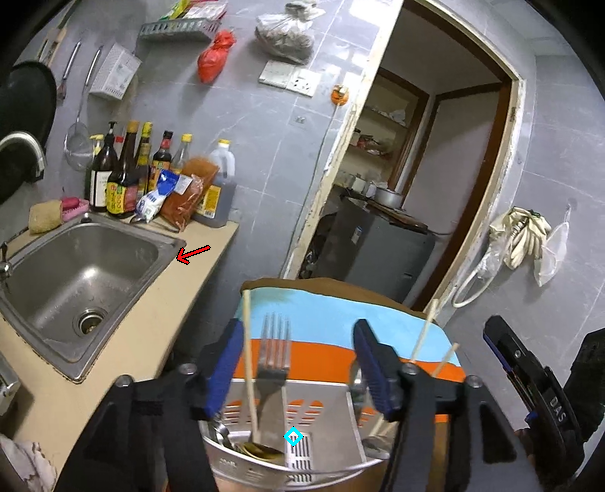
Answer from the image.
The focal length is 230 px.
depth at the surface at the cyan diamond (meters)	0.205
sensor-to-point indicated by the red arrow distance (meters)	0.450
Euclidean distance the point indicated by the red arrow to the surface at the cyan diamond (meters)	0.405
